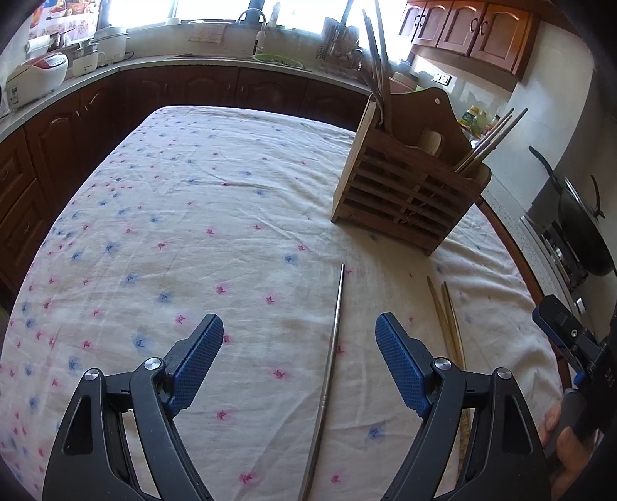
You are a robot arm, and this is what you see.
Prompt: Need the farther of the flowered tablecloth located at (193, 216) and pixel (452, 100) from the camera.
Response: pixel (452, 100)

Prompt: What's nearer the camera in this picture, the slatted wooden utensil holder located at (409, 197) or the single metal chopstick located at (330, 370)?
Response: the single metal chopstick

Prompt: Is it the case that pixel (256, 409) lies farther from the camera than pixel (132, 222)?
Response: no

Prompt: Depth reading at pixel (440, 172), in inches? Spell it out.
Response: eight inches

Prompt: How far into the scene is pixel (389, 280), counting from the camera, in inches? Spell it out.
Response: nine inches

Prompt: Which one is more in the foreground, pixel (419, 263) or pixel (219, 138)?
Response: pixel (419, 263)

